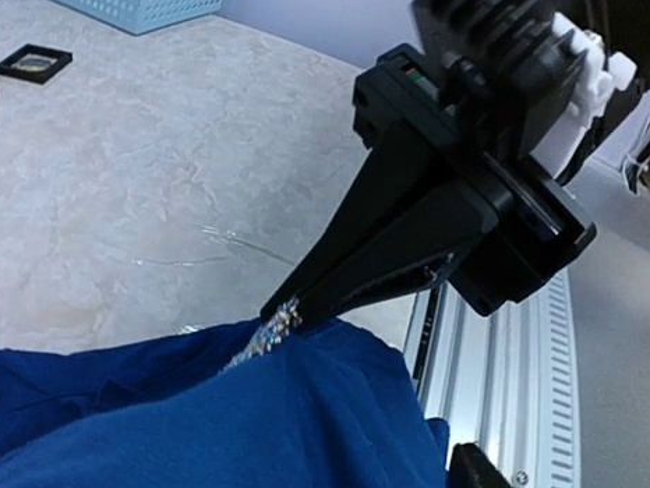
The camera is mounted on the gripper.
[INFO] range to the spot at pixel (17, 3) (mm): 578
[INFO] the spot at pixel (190, 272) depth value (mm): 336
[INFO] true distance the spot at pixel (17, 3) to the spot at pixel (233, 395) (mm): 755
[INFO] distance from the spot at pixel (502, 331) to the spot at pixel (35, 186) (mm): 395
[INFO] d(the spot at pixel (190, 272), the spot at pixel (14, 299)) (mm): 125
[INFO] the spot at pixel (628, 484) observed depth (mm): 289
